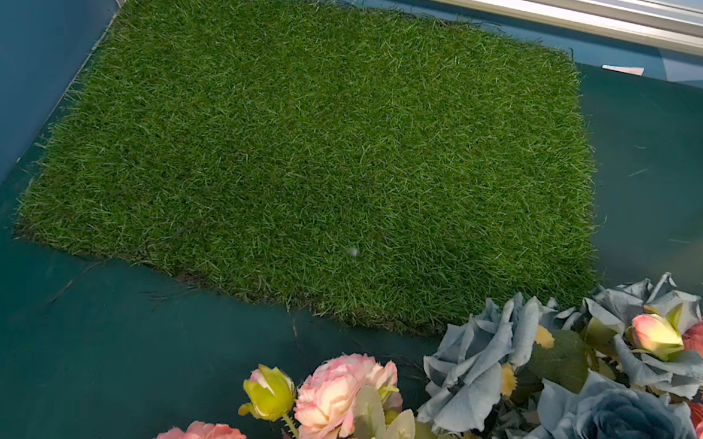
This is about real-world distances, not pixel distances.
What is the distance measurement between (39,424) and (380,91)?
35.2cm

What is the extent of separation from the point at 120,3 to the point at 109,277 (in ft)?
1.087

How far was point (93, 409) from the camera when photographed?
305 millimetres

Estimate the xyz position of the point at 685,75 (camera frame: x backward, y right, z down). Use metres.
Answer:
(-0.397, 0.373, -0.152)

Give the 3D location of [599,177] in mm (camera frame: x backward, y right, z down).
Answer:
(-355, 240, -37)

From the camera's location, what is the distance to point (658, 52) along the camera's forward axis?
38.9 cm

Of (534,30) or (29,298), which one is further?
(534,30)

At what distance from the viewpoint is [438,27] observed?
1.410ft

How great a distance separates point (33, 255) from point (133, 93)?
0.491ft

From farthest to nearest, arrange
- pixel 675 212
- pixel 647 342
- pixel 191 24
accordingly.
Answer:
pixel 191 24
pixel 675 212
pixel 647 342

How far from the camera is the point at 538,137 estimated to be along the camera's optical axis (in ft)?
1.208

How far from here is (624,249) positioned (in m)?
0.321

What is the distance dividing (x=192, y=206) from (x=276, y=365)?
14.3 cm

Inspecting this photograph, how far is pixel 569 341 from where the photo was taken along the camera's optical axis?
232mm

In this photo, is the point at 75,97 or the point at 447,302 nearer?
the point at 447,302

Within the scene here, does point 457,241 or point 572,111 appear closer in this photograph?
point 457,241

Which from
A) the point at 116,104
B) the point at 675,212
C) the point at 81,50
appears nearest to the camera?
the point at 675,212

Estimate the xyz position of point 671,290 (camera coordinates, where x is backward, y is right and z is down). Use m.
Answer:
(-0.239, 0.217, 0.045)

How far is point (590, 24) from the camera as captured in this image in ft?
1.176

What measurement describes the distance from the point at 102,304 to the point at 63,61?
0.263 meters

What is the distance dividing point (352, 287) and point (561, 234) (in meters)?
0.185

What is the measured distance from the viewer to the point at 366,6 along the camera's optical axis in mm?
451

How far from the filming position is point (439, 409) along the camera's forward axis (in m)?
0.223
